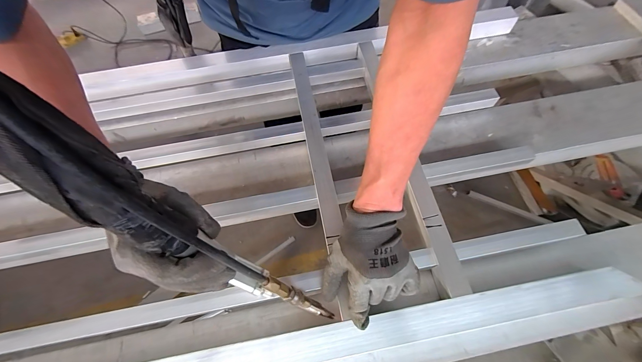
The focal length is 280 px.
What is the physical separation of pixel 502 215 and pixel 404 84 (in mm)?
1147

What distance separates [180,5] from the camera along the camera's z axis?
1.865 feet

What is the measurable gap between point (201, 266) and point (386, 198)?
219 mm

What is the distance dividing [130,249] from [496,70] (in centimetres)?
89.3

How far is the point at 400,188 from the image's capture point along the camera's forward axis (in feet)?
1.134

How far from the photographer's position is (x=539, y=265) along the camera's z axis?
463 millimetres

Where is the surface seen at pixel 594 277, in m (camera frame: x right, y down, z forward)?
(0.373, 0.132, 0.376)

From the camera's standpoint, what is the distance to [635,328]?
3.021 feet

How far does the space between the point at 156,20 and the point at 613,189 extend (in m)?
2.615

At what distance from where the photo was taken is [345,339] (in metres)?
0.358

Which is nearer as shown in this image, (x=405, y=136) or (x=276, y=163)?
(x=405, y=136)

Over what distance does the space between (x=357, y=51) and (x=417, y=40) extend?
1.219 ft

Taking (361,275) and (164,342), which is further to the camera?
(164,342)

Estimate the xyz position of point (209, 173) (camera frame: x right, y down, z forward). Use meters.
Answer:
(-0.208, -0.014, 0.516)

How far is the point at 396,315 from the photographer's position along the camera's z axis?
369mm

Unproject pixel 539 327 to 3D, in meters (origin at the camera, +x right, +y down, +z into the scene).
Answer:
(0.298, 0.200, 0.376)

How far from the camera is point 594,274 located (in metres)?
0.379

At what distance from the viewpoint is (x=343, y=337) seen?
0.360m

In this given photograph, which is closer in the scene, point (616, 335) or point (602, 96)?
point (602, 96)

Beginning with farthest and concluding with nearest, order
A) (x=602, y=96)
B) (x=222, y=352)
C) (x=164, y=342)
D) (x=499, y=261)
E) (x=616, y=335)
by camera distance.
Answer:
(x=616, y=335) > (x=602, y=96) > (x=499, y=261) > (x=164, y=342) > (x=222, y=352)

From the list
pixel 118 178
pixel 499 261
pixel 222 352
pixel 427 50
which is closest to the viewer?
pixel 118 178

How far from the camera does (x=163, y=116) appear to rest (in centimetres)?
56.2

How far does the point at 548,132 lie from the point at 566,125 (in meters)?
0.040
